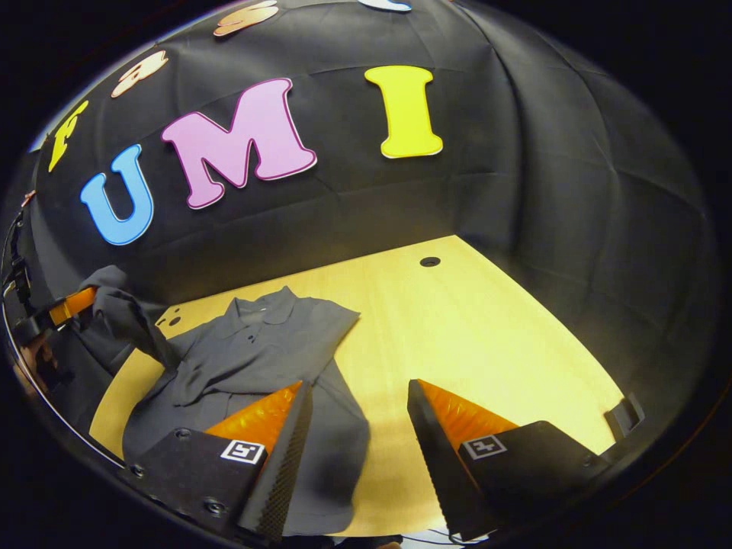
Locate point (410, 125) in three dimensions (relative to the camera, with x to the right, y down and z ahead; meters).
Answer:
(0.112, -0.403, 0.475)

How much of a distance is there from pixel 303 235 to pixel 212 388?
0.48 meters

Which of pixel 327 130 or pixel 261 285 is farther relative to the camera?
pixel 261 285

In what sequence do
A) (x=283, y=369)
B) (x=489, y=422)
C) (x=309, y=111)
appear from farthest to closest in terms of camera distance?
1. (x=309, y=111)
2. (x=283, y=369)
3. (x=489, y=422)

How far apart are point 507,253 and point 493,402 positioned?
1.943ft

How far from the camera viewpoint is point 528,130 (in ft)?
1.47

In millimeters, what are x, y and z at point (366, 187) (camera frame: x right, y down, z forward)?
(3, -246, 571)

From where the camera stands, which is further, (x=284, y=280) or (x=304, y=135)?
(x=284, y=280)

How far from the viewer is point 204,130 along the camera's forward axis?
38.4 centimetres

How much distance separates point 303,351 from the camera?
0.38 metres

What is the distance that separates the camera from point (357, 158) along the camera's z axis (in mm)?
517

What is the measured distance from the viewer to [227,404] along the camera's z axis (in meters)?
0.30

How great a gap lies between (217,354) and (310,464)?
35.4 cm

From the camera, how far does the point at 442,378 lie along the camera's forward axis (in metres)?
0.29

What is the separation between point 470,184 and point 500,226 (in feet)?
0.55

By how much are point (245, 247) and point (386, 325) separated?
0.46m

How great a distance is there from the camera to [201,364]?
0.41 m

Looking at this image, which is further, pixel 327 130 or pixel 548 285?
pixel 548 285

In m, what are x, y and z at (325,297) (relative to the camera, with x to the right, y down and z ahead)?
(-0.094, 0.061, 0.559)

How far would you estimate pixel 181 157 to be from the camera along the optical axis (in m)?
0.41

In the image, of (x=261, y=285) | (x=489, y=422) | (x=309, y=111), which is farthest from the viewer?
(x=261, y=285)

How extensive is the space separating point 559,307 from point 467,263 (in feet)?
1.09

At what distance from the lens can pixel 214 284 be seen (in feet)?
2.24
